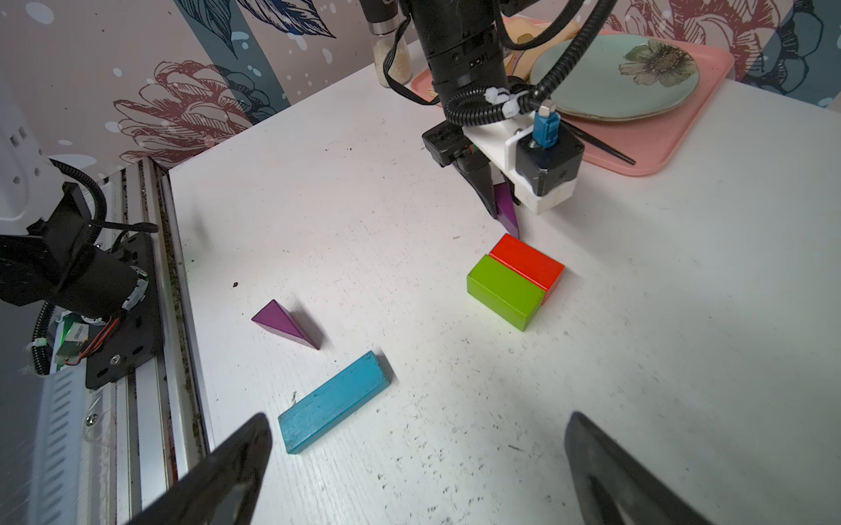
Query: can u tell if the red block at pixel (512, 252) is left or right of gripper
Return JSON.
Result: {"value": "right"}
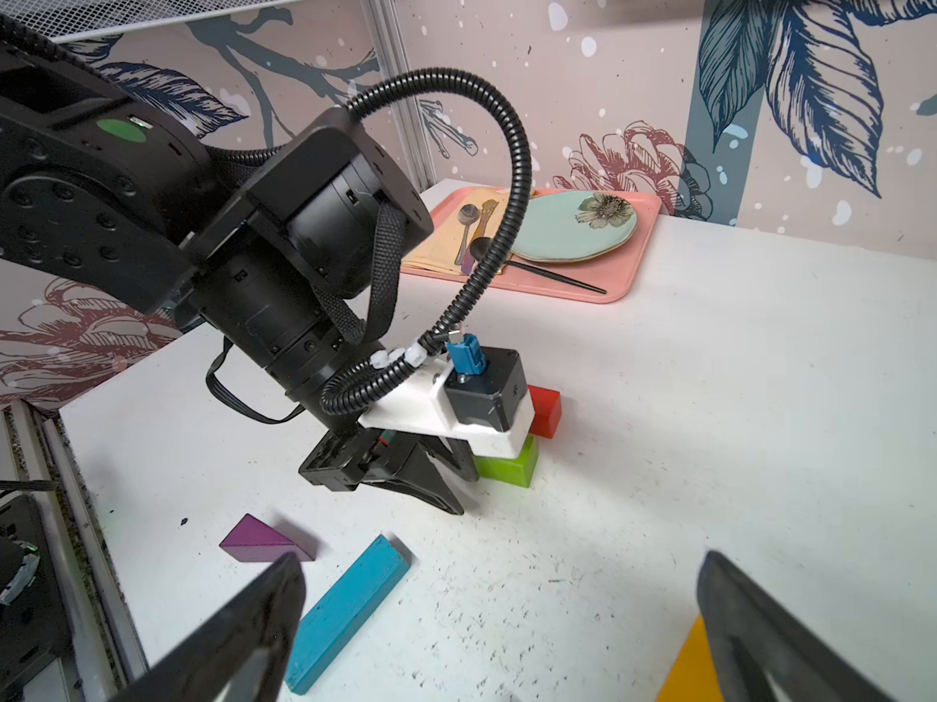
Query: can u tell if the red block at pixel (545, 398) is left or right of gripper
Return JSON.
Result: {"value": "right"}
